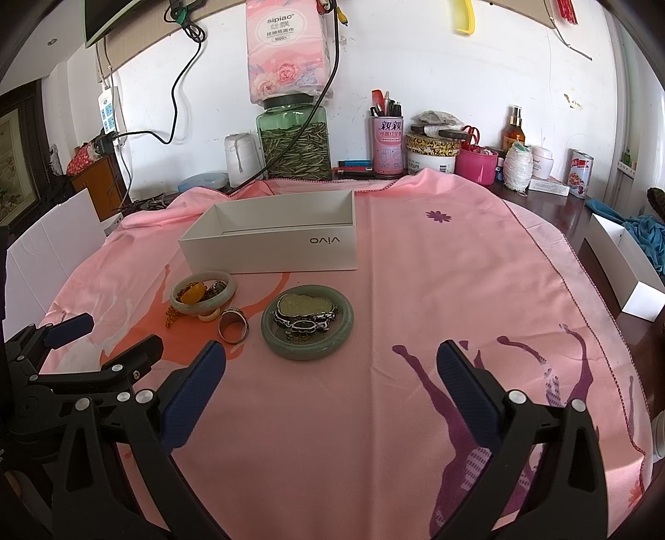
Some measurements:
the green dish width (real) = 7.0 cm
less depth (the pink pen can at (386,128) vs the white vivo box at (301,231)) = The white vivo box
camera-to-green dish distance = 16.8 cm
